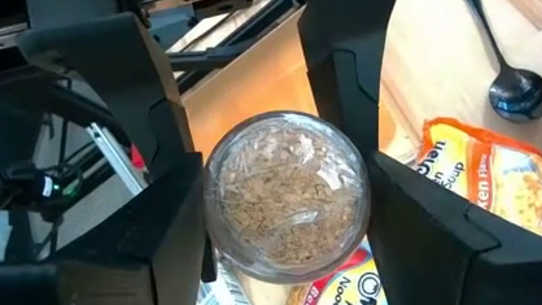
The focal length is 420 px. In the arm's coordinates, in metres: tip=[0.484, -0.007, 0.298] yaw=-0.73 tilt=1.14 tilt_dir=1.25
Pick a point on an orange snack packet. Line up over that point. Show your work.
Orange snack packet: at (481, 164)
Where the gripper would land: (291, 174)
Gap right in the picture ≈ 0.001 m
Gap up in the picture ≈ 0.104 m
Picture right, in the arm's axes = (cos(yaw), sin(yaw)) = (cos(-0.73), sin(-0.73)) = (0.745, -0.667)
Picture up, in the arm's axes = (-sin(yaw), cos(yaw)) = (0.667, 0.745)
Move = gap right × picture right + gap up × picture up = 0.001 × (0.745, -0.667) + 0.104 × (0.667, 0.745) = (0.070, 0.077) m
Goal = tip + move = (0.484, -0.007) + (0.070, 0.077) = (0.554, 0.070) m
Distance to move = √(0.070² + 0.077²) = 0.104 m
Lined up before moving (within 0.02 m)? 0.104 ≥ 0.02, so no
